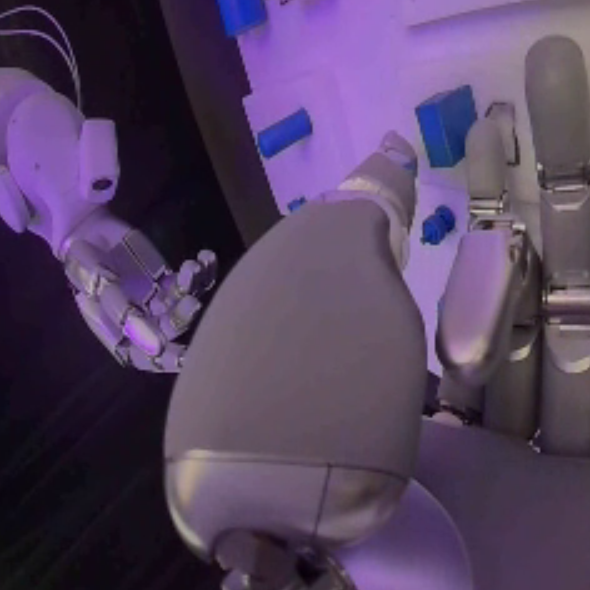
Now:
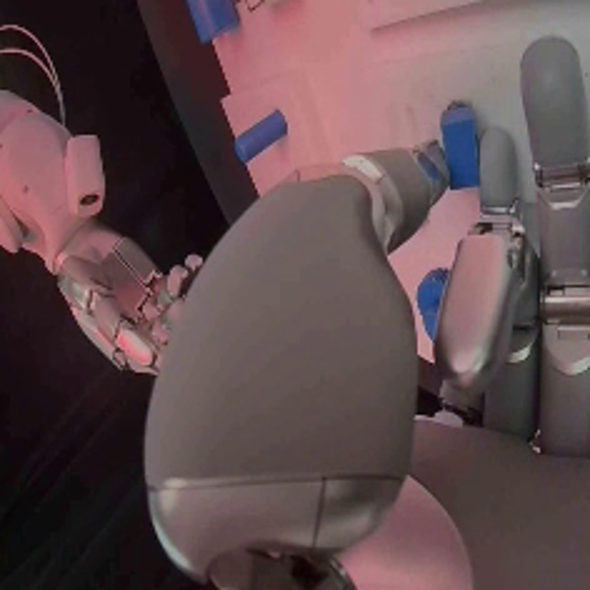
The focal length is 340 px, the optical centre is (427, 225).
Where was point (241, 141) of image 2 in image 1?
[262, 137]
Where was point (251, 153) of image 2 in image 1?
[272, 150]
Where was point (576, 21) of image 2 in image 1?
out of view
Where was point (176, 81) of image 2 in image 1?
[195, 79]
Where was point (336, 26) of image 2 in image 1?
[371, 23]
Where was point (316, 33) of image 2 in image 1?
[349, 30]
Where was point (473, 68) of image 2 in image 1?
[517, 69]
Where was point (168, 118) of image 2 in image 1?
[184, 118]
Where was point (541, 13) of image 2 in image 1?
[589, 16]
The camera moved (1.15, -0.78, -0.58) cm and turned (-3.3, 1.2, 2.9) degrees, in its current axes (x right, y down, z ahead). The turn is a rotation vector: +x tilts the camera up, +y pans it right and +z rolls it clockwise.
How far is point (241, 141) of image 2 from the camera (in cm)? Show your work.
Same point in image 1: (262, 137)
Lens distortion: too large to triangulate
Depth by eye ≈ 19.7 cm
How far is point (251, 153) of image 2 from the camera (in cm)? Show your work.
Same point in image 1: (272, 150)
Lens distortion: too large to triangulate
Depth by eye ≈ 20.2 cm
